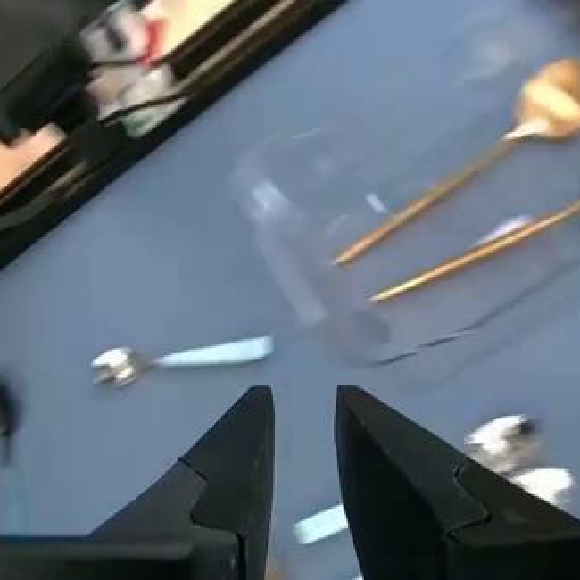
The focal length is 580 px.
In which direction, leftward or rightward from the camera, would a sideways sweep of the gold spoon at column 568, row 95 bring it into contact with the silver spoon at column 118, row 364?
Leftward.
Cropping steadily from the right border, which object starts losing pixels first: the gold spoon at column 568, row 95 or the handle at column 247, row 350?
The gold spoon.
Which side of the silver spoon at column 118, row 364 would I tap, right or left as seen in the image, to move it farther from the handle at column 247, row 350?
Right.
